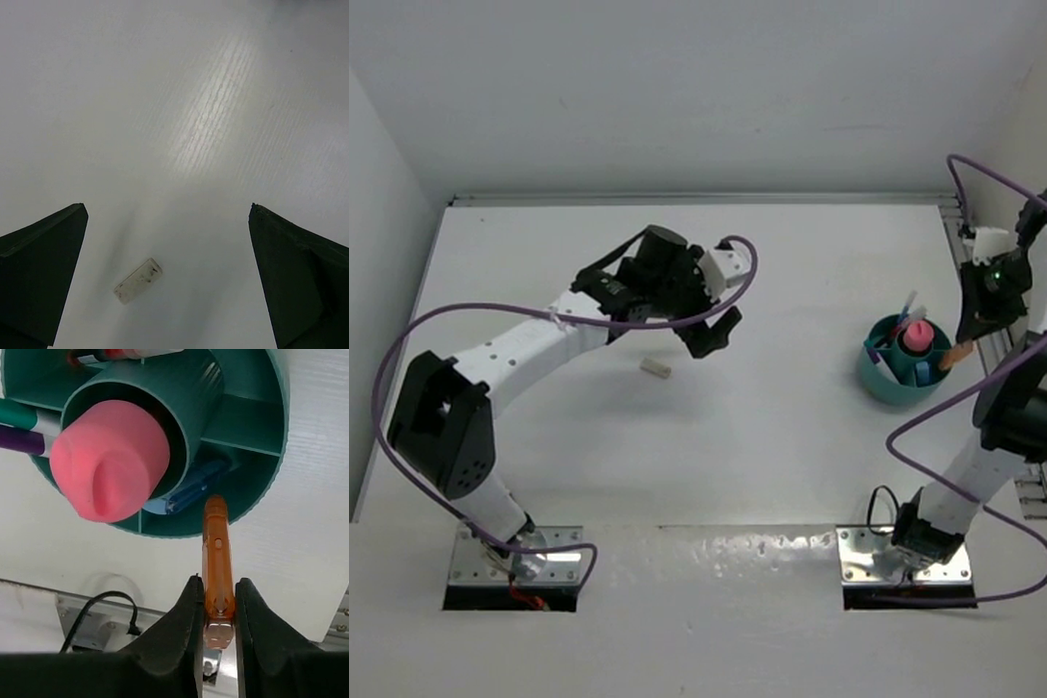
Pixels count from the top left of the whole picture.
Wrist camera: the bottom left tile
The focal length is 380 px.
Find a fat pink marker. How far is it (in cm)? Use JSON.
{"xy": [111, 472], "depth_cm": 14.0}
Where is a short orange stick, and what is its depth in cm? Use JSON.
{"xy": [216, 548], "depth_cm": 14.2}
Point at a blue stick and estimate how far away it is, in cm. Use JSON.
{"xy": [197, 484], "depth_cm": 22.7}
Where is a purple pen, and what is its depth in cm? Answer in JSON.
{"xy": [9, 439], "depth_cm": 19.6}
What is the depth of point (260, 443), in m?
0.20
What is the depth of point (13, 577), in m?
0.44
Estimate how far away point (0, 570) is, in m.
0.44
